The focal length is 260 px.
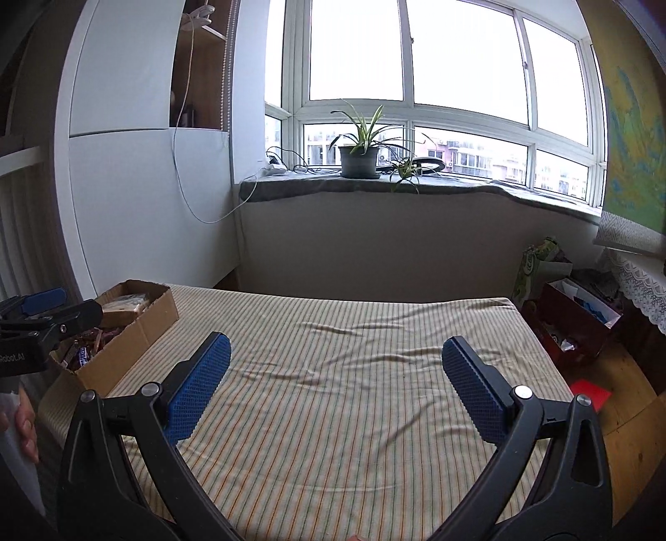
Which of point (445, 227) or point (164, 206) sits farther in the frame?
point (445, 227)

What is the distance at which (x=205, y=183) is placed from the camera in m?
0.692

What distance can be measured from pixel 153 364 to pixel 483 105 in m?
1.886

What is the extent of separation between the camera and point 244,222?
0.883m

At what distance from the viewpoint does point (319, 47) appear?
117.9 centimetres

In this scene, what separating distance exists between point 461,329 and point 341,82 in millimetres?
1508

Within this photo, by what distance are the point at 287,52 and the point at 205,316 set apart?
1.584m

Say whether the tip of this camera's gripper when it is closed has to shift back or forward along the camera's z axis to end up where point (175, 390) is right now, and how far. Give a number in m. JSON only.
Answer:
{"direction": "back", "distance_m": 0.067}

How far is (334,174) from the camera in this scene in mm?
883

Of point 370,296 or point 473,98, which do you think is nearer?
point 370,296

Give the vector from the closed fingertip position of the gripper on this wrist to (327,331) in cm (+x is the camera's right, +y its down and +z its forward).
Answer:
(-1.2, 7.1, 26.0)

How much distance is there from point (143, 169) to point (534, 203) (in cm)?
117.0

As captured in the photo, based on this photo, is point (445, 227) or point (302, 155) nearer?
point (445, 227)

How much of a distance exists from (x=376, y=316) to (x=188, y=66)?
100.9 cm

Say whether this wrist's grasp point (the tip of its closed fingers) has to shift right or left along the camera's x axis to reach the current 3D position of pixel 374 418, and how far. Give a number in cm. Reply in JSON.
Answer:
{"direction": "right", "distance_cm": 4.2}

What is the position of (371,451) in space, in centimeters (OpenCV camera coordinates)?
(3.7, 18.6, 20.1)

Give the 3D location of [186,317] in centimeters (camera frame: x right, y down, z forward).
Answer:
(-27.2, 10.0, 40.6)

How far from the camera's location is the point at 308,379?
297 mm

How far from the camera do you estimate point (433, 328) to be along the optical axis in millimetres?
387

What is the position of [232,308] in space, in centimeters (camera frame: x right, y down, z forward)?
(-18.8, 8.3, 44.1)

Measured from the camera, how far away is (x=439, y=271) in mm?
826

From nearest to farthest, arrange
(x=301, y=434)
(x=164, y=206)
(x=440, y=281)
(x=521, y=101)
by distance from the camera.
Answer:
(x=301, y=434) < (x=164, y=206) < (x=440, y=281) < (x=521, y=101)

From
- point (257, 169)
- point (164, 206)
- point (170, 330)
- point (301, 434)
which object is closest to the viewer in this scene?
point (301, 434)

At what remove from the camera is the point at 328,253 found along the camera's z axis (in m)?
0.863

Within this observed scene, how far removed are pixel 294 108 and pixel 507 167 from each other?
139.5cm

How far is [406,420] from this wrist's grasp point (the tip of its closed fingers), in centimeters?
18.7

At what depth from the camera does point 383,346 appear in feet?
1.165
